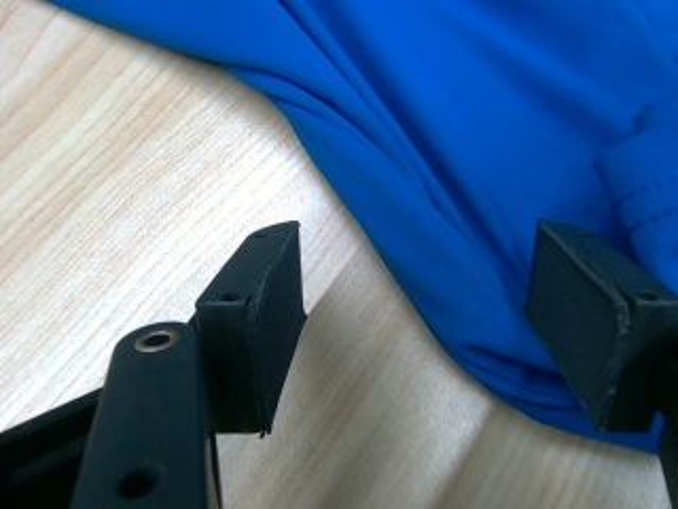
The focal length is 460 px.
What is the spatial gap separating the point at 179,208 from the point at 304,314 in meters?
0.047

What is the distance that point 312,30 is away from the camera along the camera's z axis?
0.137 metres

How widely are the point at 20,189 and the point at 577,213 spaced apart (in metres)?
0.151

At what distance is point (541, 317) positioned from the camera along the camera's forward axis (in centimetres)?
9.0

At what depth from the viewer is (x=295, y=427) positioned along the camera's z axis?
0.336 ft

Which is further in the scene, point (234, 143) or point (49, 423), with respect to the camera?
point (234, 143)

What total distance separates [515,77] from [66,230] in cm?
13.0

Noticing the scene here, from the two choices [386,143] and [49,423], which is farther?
[386,143]

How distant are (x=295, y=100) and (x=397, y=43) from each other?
0.034 m

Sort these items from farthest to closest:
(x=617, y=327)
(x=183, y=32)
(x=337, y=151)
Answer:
(x=183, y=32) → (x=337, y=151) → (x=617, y=327)

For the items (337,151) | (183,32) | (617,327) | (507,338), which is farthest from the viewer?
(183,32)

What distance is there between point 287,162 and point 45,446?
86 mm

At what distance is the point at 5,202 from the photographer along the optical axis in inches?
5.36

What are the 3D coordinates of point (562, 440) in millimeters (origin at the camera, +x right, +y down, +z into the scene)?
(48, 40, 94)

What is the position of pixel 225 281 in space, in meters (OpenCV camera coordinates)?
(-0.019, 0.004, 0.078)

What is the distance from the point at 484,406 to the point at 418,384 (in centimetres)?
1.5

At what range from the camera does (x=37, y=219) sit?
0.133m

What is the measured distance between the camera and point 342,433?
0.329 feet

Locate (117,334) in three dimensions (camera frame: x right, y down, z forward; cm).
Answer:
(-5.3, 1.9, 11.6)

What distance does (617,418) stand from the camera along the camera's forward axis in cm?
7.0

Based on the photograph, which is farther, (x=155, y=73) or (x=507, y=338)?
(x=155, y=73)

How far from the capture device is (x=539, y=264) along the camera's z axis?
9.1 cm

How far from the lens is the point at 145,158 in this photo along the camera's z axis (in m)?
0.137
